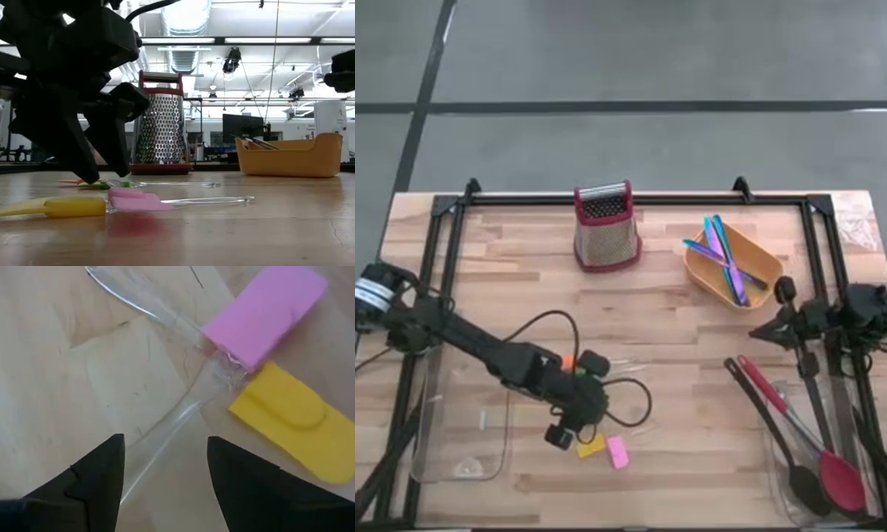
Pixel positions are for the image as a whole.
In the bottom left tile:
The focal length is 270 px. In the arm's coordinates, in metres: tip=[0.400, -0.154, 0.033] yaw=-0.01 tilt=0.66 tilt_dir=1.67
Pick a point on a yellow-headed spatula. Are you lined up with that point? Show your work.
Yellow-headed spatula: at (304, 420)
Spot straight below the gripper: (167, 451)
Error right in the picture ~ 0.063 m
Error up in the picture ~ 0.013 m
Picture right, in the arm's axes = (cos(yaw), sin(yaw)) = (cos(-0.01), sin(-0.01)) = (1.000, -0.010)
Picture up, in the arm's axes = (-sin(yaw), cos(yaw)) = (0.010, 1.000)
Move = error right * picture right + error up * picture up = 0.063 * (1.000, -0.010) + 0.013 * (0.010, 1.000) = (0.063, 0.012) m
Goal = tip + move = (0.400, -0.154) + (0.063, 0.012) = (0.463, -0.142) m
Distance to move = sqrt(0.063**2 + 0.012**2) = 0.064 m
Lined up (within 0.02 m)? 0.064 >= 0.02, so no
